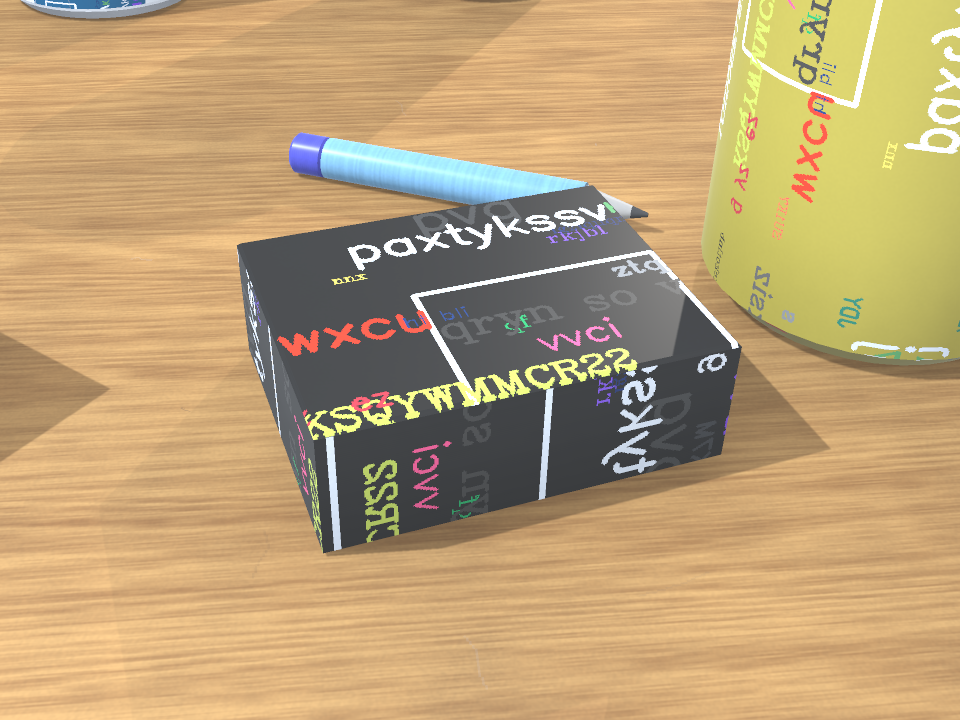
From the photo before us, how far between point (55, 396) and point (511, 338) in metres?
0.104

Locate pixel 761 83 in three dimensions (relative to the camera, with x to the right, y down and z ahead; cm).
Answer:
(6.1, -6.0, 25.2)

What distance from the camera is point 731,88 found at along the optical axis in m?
0.268

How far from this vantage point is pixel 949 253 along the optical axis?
247mm

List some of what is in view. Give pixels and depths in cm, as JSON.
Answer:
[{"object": "box", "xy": [478, 361], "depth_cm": 22.1}]

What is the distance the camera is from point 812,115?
0.796 ft

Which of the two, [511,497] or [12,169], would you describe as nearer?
[511,497]

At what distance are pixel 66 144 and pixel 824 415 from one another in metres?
0.235

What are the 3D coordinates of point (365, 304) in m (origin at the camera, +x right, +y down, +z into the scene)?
(-0.023, -0.011, 0.235)

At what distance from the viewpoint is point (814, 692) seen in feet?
0.649

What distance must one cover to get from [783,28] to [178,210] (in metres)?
0.169

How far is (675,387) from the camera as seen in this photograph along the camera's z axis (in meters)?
0.228

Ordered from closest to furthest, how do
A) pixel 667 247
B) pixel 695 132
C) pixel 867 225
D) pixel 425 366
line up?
pixel 425 366
pixel 867 225
pixel 667 247
pixel 695 132

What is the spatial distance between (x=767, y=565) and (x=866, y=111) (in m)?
0.093

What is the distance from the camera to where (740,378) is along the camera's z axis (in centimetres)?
26.7

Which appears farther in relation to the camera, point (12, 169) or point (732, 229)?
point (12, 169)

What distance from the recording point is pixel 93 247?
0.306 metres

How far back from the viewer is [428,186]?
1.064 ft
